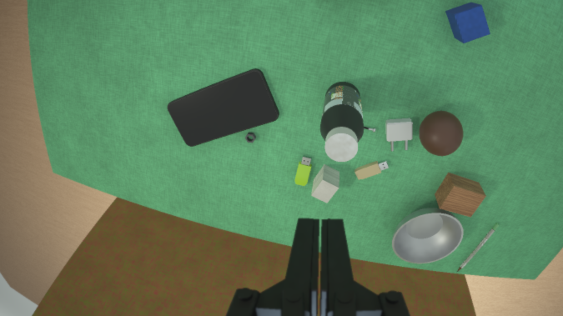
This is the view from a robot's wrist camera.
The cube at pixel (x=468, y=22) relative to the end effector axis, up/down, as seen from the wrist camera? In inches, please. 3.9in up
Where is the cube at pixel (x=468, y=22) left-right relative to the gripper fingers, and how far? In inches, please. 6.2in to the right
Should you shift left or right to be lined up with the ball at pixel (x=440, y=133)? right
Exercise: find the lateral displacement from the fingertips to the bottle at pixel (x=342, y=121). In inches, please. 0.7in to the right
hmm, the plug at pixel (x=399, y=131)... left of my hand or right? right
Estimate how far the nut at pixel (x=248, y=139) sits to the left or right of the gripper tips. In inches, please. 4.0in to the left
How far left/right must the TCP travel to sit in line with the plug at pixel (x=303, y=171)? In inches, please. 1.1in to the left
